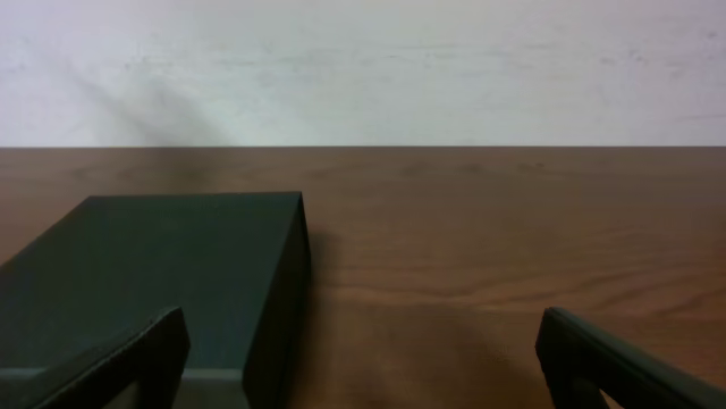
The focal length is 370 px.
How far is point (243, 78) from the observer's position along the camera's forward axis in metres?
0.577

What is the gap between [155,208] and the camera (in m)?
0.317

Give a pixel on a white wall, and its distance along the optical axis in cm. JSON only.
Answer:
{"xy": [363, 68], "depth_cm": 55.1}

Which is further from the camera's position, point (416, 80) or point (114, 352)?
point (416, 80)

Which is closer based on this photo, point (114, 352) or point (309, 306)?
point (114, 352)

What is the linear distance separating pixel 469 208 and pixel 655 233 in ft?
0.631

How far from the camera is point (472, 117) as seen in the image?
572mm

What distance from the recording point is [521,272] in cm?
34.7

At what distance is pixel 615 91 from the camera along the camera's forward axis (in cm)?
52.9

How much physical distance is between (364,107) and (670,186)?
1.400 ft

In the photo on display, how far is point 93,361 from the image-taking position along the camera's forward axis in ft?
0.214

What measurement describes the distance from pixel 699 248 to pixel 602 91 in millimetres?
266

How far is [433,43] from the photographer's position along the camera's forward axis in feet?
1.712

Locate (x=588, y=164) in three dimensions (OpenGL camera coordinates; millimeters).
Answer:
(329, 56, -527)

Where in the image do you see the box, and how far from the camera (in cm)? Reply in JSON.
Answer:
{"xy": [170, 261], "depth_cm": 25.7}

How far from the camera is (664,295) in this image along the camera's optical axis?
31.4cm

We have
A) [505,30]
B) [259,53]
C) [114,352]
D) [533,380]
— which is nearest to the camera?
[114,352]

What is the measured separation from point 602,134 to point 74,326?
66.9 centimetres

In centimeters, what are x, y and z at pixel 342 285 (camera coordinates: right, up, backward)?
(-1.6, -7.7, -34.3)
